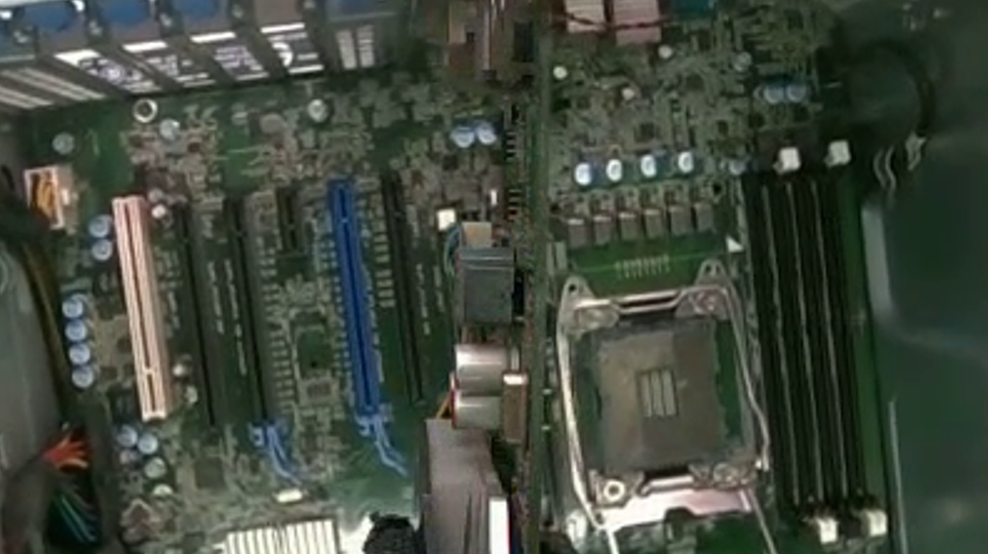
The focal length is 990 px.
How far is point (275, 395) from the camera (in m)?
0.390
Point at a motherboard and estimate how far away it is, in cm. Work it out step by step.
Location: (285, 273)
Edges: (85, 403), (865, 306)
Apparent span = sqrt((865 - 85)^2 + (403 - 306)^2) = 786 px
True span ≈ 31.4 cm
Depth = focal length * true span / apparent span = 990 * 31.4 / 786 = 39.5 cm
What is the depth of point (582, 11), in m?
0.362
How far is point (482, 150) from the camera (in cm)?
39.0
